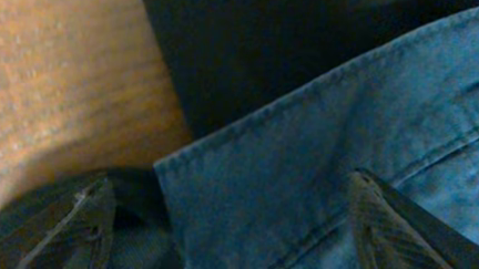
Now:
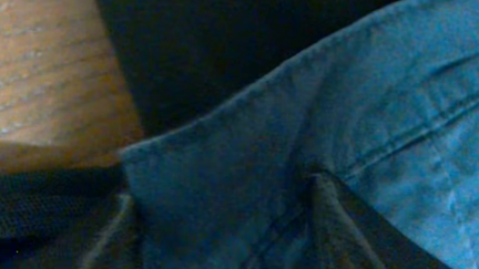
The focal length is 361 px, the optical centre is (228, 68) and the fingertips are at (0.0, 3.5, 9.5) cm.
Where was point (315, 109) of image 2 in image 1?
[350, 122]
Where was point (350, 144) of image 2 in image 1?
[389, 158]
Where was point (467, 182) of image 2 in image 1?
out of view
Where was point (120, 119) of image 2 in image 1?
[175, 132]
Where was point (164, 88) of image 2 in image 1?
[210, 104]
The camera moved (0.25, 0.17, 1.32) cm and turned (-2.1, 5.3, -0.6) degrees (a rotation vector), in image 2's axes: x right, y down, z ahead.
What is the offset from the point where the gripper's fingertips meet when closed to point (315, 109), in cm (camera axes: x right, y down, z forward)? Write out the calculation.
Match in image 1: (350, 122)
Lens distortion: small
Without the rotation = (350, 122) rotated by (2.1, -5.3, 0.6) degrees = (313, 108)
Disparity in x = 313 − 315 = -2 px, too small to triangulate
Depth ≈ 9.8 cm
Right of the camera = (x − centre x) × depth ÷ focal length = (315 − 228) × 9.8 ÷ 361 = 2.4 cm
Down from the camera = (y − centre y) × depth ÷ focal length = (109 − 68) × 9.8 ÷ 361 = 1.1 cm
From the fingertips = (right, down, depth) − fingertips = (2.4, 1.1, 9.8) − (0.0, 3.5, 9.5) = (2.4, -2.4, 0.3) cm
Between the fingers? no
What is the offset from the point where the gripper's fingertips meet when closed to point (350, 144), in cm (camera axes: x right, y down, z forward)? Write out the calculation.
Match in image 1: (389, 158)
Lens distortion: small
Without the rotation = (389, 158) rotated by (2.1, -5.3, 0.6) degrees = (348, 143)
Disparity in x = 348 − 350 = -2 px, too small to triangulate
Depth ≈ 10.1 cm
Right of the camera = (x − centre x) × depth ÷ focal length = (350 − 228) × 10.1 ÷ 361 = 3.4 cm
Down from the camera = (y − centre y) × depth ÷ focal length = (144 − 68) × 10.1 ÷ 361 = 2.1 cm
From the fingertips = (right, down, depth) − fingertips = (3.4, 2.1, 10.1) − (0.0, 3.5, 9.5) = (3.4, -1.4, 0.6) cm
Between the fingers? maybe
